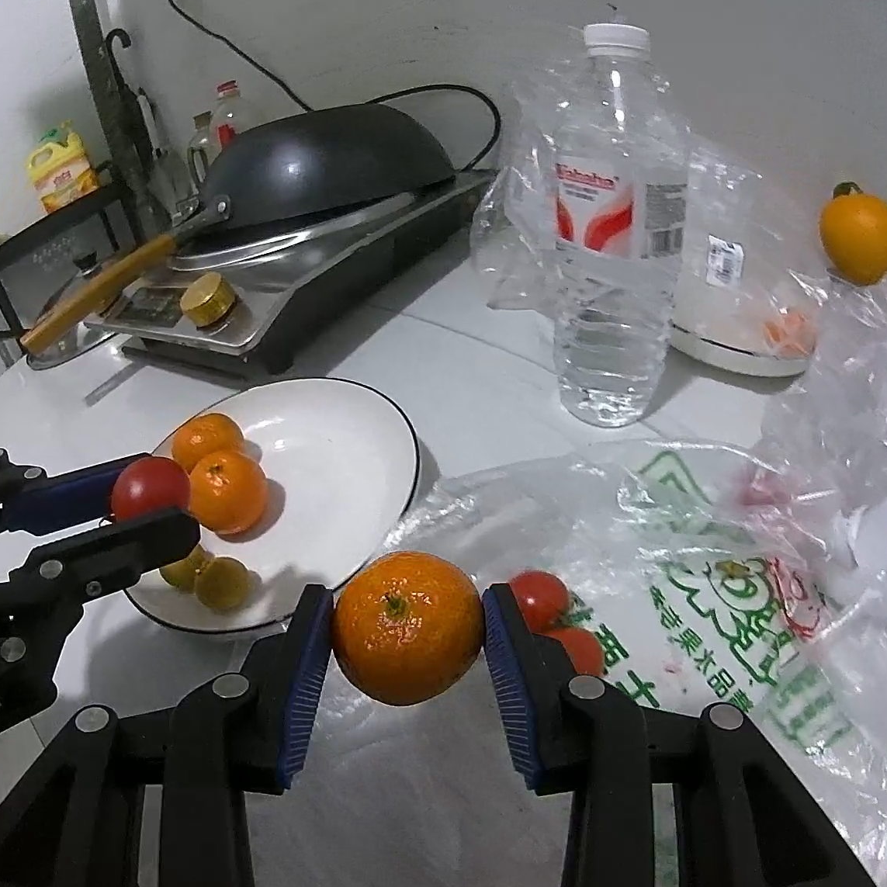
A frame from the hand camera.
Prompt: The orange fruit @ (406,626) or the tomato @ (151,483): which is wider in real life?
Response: the orange fruit

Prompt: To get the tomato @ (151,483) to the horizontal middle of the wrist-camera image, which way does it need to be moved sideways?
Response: right

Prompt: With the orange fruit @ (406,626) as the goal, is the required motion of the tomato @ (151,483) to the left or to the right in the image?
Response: right

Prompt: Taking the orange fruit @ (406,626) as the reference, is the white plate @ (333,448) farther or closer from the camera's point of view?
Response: farther

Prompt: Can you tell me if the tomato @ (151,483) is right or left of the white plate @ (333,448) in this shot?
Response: left

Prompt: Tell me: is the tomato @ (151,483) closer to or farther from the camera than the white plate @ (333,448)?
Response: closer

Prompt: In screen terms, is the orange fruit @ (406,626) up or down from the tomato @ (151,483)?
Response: down

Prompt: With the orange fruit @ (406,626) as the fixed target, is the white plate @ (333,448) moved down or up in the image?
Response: down

